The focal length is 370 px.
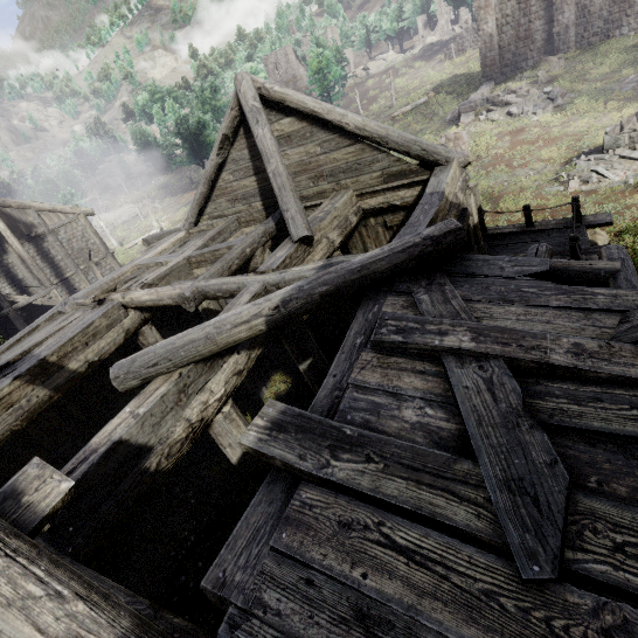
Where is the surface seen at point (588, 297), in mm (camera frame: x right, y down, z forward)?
(2715, -223, 3903)

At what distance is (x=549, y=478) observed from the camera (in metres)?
2.41

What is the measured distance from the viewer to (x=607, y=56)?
25199mm

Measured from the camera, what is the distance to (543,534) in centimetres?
219

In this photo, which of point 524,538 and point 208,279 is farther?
point 208,279

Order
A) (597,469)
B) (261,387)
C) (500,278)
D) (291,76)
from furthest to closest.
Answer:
(291,76), (261,387), (500,278), (597,469)

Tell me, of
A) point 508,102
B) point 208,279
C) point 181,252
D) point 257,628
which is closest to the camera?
point 257,628

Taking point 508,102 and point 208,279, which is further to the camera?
point 508,102

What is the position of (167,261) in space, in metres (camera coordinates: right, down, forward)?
(-4.19, -1.60, 10.11)

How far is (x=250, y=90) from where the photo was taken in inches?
333

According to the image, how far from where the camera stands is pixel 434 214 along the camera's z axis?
645cm

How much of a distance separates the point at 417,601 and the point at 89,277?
27.7 meters

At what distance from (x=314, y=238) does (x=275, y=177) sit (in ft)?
4.95

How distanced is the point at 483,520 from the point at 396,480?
1.79ft

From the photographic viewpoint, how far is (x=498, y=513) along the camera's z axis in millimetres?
2318

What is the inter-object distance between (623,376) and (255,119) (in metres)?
8.13

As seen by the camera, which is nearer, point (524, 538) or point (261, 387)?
point (524, 538)

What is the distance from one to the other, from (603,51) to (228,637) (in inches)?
1429

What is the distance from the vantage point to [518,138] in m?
20.6

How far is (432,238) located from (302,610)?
3.90m

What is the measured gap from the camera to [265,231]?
9049 millimetres

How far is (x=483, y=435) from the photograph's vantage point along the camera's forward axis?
275 cm

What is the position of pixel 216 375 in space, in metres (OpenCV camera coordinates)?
(-1.45, 0.80, 5.23)
